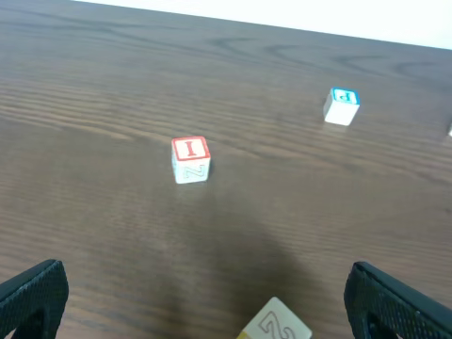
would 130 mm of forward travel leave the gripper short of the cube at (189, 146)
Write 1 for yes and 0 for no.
1
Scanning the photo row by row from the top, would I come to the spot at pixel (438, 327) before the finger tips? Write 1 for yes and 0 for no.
0
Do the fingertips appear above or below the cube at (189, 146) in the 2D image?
below
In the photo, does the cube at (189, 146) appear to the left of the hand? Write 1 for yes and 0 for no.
1
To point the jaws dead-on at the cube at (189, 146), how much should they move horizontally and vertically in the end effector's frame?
12 mm left, then 31 mm down
